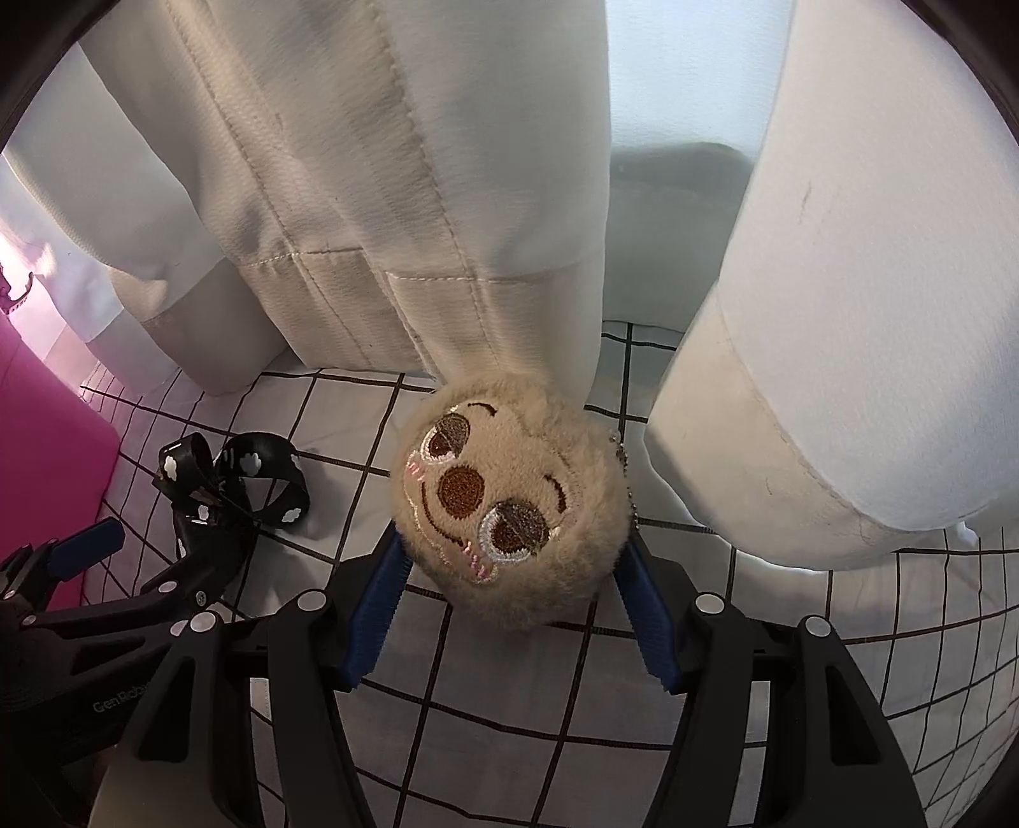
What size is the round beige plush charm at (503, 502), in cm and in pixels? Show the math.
Physical size ≈ 6.0 cm
Edges: (439, 586), (577, 408)
Apparent size = √((577 − 439)² + (586 − 408)²) = 225 px
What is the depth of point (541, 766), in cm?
9.5
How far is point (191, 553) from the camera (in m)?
0.105
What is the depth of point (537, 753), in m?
0.097
